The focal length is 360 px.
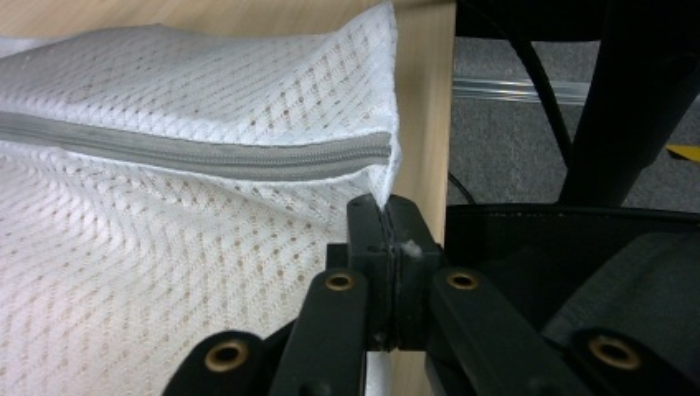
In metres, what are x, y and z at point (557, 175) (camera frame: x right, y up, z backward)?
(0.501, 0.052, -0.852)

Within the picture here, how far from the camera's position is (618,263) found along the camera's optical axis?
0.527ft

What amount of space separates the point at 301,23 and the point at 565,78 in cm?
107.1

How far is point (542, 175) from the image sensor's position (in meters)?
0.854

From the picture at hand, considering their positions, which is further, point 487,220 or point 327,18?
point 487,220

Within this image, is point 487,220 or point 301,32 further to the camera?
point 487,220

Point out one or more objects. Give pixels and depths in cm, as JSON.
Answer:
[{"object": "zipper", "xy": [207, 157], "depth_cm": 14.7}]

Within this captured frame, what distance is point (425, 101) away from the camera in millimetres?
179

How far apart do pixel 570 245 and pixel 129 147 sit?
282 mm

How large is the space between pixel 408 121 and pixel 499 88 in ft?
3.179

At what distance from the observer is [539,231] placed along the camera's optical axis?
0.265m

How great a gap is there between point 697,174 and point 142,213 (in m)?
1.160

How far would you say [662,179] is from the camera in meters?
0.848

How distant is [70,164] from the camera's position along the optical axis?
163 millimetres

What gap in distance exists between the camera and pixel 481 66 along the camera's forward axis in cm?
105.6

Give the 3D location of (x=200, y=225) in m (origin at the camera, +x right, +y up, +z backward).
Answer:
(-0.056, -0.011, -0.135)

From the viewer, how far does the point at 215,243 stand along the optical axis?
0.424 ft

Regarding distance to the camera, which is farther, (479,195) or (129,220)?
(479,195)
